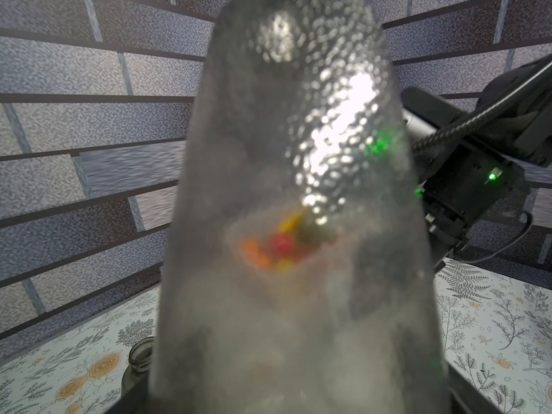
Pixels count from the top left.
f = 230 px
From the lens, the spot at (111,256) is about 535 millimetres away.
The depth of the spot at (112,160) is 505 millimetres.
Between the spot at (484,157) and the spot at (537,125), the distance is 34 millimetres.
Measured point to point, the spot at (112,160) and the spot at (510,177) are 617 millimetres apart.
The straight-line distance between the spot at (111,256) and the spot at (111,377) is 235 millimetres.
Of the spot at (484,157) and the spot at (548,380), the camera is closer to the spot at (484,157).
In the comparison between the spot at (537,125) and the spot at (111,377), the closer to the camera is the spot at (537,125).
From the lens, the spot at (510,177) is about 163 millimetres away.
